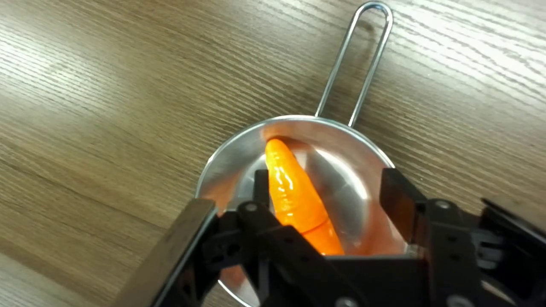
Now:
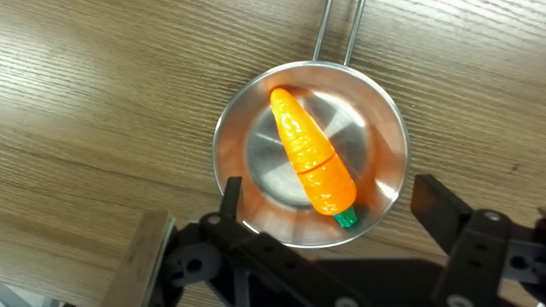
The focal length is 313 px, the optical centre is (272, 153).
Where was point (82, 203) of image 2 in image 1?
[54, 226]
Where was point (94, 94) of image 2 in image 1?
[86, 115]
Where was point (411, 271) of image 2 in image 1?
on the gripper
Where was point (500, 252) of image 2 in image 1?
on the gripper
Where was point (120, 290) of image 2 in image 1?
on the gripper
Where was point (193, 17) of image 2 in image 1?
[198, 53]
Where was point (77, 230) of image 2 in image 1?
[43, 253]
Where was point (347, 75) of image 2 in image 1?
[350, 137]
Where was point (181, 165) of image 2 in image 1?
[162, 202]
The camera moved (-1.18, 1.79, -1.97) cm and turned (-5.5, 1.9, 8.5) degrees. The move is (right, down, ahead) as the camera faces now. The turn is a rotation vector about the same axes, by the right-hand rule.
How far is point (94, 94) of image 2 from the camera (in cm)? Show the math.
Same point in image 1: (86, 115)
Lens distortion: small
Without the rotation = (86, 115) rotated by (5.5, -1.9, -8.5) degrees = (63, 113)
Parallax in x = 63 - 94 = -31 px
Pixels from centre = 63 - 272 = -209 px
Depth = (focal length · move right - pixels from centre · move ahead) / parallax = (313 · (-1.18) - (-209) · (-1.97)) / (-31) = (-369.34 - 411.73) / (-31) = -781.07 / (-31) = 25.2 cm
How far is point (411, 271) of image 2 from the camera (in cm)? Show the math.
Same point in image 1: it moves with the camera, so can't triangulate
Depth ≈ 9.1 cm
